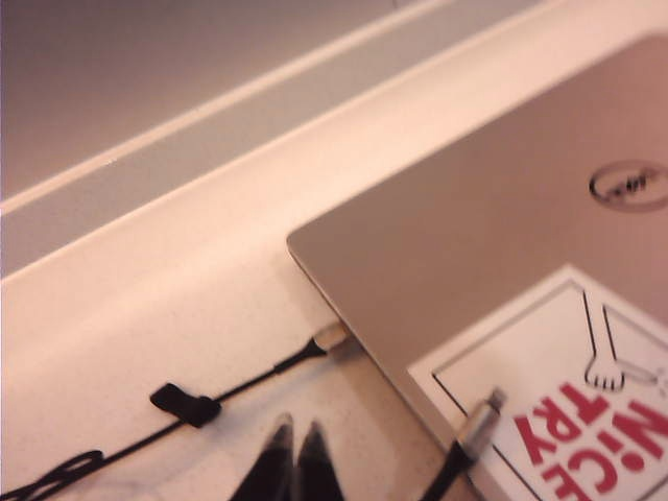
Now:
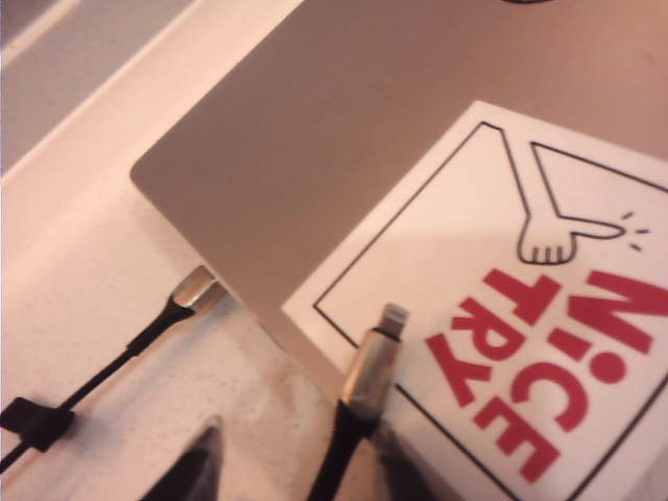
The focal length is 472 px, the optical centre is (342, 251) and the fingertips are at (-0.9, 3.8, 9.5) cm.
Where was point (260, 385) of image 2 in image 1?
[369, 420]
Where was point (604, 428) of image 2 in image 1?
[624, 497]
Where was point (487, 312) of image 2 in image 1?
[558, 409]
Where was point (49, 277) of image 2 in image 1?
[194, 295]
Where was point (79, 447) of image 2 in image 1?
[216, 432]
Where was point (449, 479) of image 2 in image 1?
out of view
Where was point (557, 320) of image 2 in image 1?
[605, 426]
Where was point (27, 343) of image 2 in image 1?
[172, 343]
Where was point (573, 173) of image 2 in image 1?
[629, 334]
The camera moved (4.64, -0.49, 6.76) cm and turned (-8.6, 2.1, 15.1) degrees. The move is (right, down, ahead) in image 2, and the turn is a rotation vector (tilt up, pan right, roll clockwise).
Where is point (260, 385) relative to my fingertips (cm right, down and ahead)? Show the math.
Same point in image 1: (369, 420)
Lens distortion: small
Without the rotation = (369, 420) rotated by (8.6, -2.1, -15.1) degrees = (383, 334)
Disparity in x = 383 - 260 = 123 px
Pixels from centre = 383 - 342 = 41 px
Depth = (focal length × move right - pixels from centre × move ahead) / disparity = (472 × 4.64 - 41 × 6.76) / 123 = (2190.08 - 277.16) / 123 = 1912.92 / 123 = 15.6 cm
Right of the camera = (x - centre x) × depth / focal length = (260 - 342) × 15.6 / 472 = -2.7 cm
Down from the camera = (y - centre y) × depth / focal length = (385 - 251) × 15.6 / 472 = 4.4 cm
From the fingertips = (right, down, depth) - fingertips = (-2.7, 4.4, 15.6) - (-0.9, 3.8, 9.5) = (-1.8, 0.6, 6.1) cm
If I closed now, would that point be between the fingertips? no
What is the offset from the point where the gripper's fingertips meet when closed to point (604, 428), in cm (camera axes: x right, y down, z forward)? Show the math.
Same point in image 1: (624, 497)
Lens distortion: small
Without the rotation = (624, 497) rotated by (8.6, -2.1, -15.1) degrees = (629, 338)
Disparity in y = 338 - 428 = -90 px
Pixels from centre = 338 - 251 = 87 px
Depth = (focal length × move down - pixels from centre × move ahead) / disparity = (472 × (-0.49) - 87 × 6.76) / (-90) = (-231.28 - 588.12) / (-90) = -819.4 / (-90) = 9.1 cm
Right of the camera = (x - centre x) × depth / focal length = (604 - 342) × 9.1 / 472 = 5.1 cm
Down from the camera = (y - centre y) × depth / focal length = (428 - 251) × 9.1 / 472 = 3.4 cm
From the fingertips = (right, down, depth) - fingertips = (5.1, 3.4, 9.1) - (-0.9, 3.8, 9.5) = (6.0, -0.4, -0.4) cm
If I closed now, would that point be between the fingertips? no
